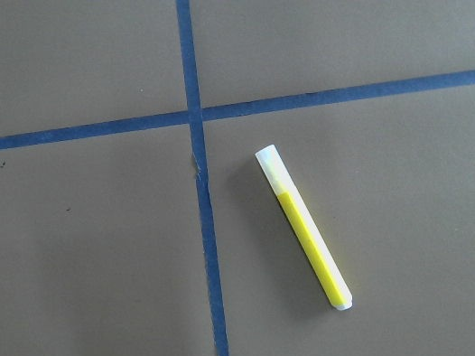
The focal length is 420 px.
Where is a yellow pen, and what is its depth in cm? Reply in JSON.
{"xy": [303, 229], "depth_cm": 30.7}
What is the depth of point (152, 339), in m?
0.331
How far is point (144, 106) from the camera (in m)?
0.325
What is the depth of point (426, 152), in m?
0.307
